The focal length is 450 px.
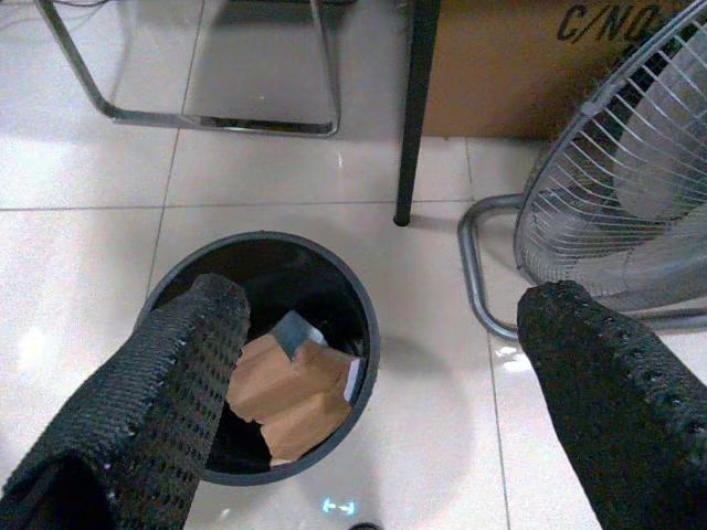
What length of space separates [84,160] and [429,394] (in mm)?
778

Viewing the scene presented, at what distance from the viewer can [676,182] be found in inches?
15.17

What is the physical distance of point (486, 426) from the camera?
0.655 metres

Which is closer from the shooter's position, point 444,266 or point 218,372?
point 218,372

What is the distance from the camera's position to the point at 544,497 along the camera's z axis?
619mm

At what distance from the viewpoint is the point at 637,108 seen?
31.8 cm

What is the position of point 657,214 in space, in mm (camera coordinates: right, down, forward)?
(283, -43, 414)

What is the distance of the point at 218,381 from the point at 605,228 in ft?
1.476

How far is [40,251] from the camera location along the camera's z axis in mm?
797

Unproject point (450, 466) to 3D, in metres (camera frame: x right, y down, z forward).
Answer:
(0.135, 0.296, 0.637)

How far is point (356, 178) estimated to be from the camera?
32.22 inches

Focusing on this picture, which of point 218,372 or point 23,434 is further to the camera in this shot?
point 23,434

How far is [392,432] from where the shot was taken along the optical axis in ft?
2.153

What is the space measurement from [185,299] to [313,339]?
1.839 ft

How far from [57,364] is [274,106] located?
60.0 cm

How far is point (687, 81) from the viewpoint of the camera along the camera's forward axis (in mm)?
310

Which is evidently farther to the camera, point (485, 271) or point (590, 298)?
point (485, 271)

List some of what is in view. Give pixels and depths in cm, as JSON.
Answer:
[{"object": "bin", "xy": [367, 320], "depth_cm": 45.2}, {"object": "cardboard", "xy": [293, 392], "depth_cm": 55.0}]
